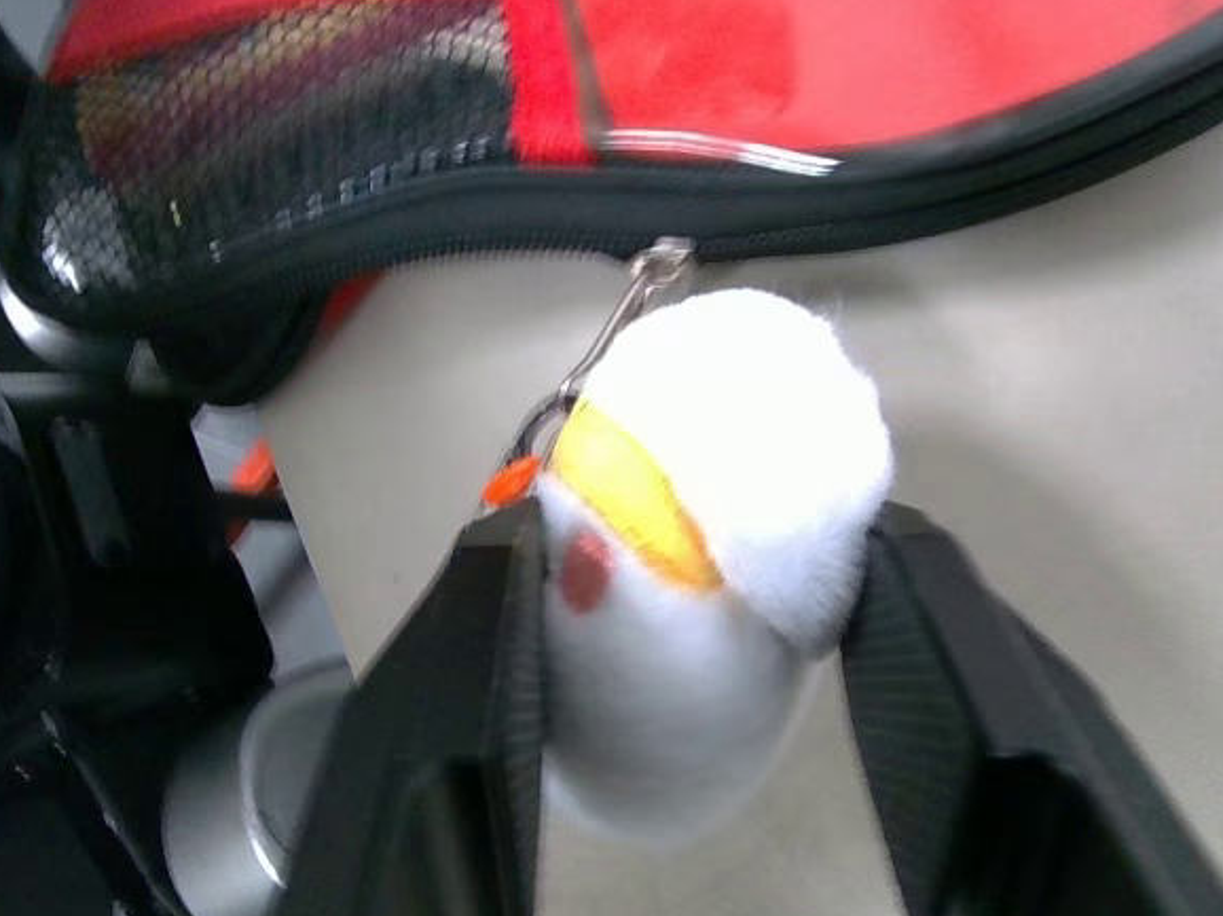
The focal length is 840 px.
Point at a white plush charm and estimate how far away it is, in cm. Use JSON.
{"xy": [714, 485], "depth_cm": 7.8}
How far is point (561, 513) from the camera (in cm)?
8.4
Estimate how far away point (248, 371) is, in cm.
18.9
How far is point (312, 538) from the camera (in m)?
0.181
